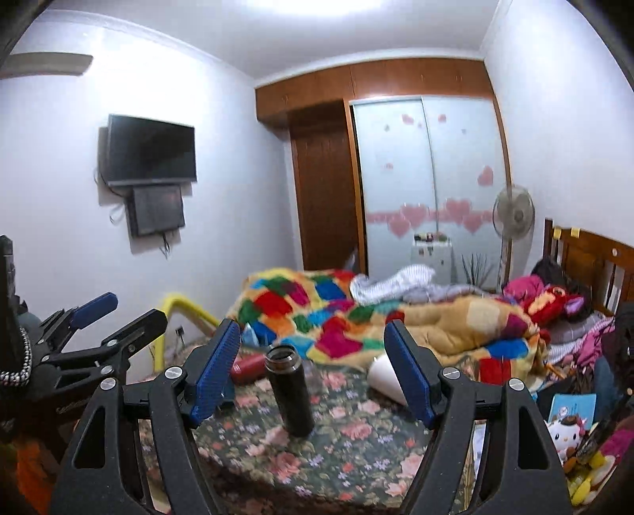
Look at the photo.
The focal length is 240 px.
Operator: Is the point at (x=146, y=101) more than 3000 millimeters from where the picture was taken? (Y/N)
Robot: N
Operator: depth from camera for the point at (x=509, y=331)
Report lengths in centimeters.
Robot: 61.0 centimeters
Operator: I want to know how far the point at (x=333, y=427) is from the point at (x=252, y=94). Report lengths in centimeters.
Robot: 300.9 centimeters
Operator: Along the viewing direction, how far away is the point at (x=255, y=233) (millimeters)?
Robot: 2461 millimeters
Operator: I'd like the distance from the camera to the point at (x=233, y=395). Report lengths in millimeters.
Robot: 491 millimeters
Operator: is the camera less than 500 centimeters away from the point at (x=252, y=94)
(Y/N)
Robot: Y
